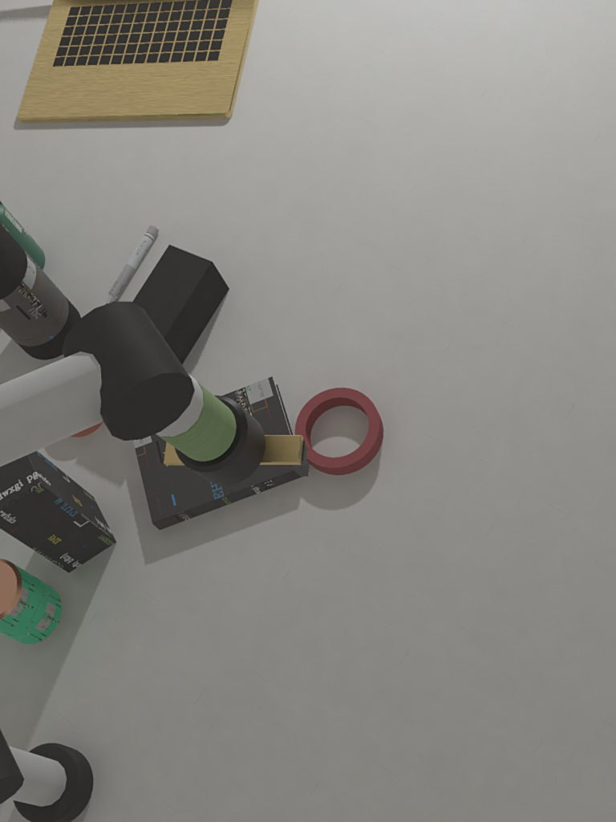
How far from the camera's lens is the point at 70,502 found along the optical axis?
1302mm

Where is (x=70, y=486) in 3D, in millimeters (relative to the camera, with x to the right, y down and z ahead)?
(-274, 86, 1347)

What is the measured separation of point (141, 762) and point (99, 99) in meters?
0.934

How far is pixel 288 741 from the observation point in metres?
1.252

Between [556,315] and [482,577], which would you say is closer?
[482,577]

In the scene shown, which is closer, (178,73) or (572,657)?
(572,657)

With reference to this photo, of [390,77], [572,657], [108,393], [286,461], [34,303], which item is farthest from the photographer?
[390,77]

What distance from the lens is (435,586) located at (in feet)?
4.200

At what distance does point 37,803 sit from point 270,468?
0.442 metres

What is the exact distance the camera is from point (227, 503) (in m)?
1.381

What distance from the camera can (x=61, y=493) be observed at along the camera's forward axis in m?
1.284

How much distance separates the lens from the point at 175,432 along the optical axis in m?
0.839

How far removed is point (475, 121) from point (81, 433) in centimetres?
64.6

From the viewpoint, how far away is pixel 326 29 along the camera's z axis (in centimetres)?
164.4

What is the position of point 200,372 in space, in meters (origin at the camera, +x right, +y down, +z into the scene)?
(-0.136, -0.049, 1.468)

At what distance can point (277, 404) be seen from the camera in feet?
4.573

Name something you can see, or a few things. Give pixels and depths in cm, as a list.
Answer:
- marker (132, 263): 154.8 cm
- box (51, 512): 127.6 cm

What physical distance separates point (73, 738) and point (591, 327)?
0.756 metres
